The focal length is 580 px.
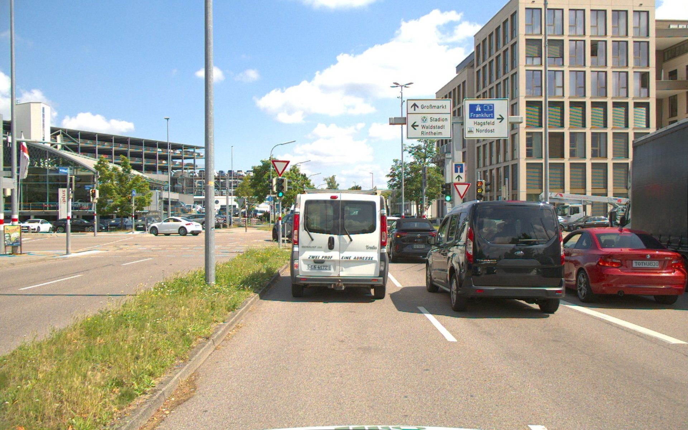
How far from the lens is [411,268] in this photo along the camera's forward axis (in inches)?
708

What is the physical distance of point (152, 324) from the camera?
684 cm

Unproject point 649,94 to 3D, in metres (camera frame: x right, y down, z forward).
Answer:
(36.45, -13.62, 70.33)

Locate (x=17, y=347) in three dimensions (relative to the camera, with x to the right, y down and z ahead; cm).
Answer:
(-394, 154, 685)

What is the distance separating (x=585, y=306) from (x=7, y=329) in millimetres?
9532

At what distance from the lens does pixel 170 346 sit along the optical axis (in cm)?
613

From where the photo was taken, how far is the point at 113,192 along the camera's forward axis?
52.4 metres

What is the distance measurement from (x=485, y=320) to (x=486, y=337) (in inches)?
54.5

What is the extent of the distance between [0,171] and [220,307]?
22.6m

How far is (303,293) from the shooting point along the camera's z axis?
11.1m

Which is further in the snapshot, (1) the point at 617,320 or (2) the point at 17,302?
(2) the point at 17,302

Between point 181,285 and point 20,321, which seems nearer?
point 20,321

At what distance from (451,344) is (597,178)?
68.9 metres

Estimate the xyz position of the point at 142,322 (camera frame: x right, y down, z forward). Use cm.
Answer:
(-273, 140, 764)

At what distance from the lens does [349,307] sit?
10025mm

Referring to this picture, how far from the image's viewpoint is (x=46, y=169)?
70.5m

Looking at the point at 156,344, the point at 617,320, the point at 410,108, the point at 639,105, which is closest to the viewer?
the point at 156,344

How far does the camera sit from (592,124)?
2756 inches

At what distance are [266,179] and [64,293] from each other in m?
54.9

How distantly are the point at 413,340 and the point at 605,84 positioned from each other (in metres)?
71.3

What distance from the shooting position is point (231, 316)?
25.7 ft

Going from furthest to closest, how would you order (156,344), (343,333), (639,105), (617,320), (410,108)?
(639,105) > (410,108) > (617,320) > (343,333) > (156,344)

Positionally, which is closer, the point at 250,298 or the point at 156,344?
the point at 156,344
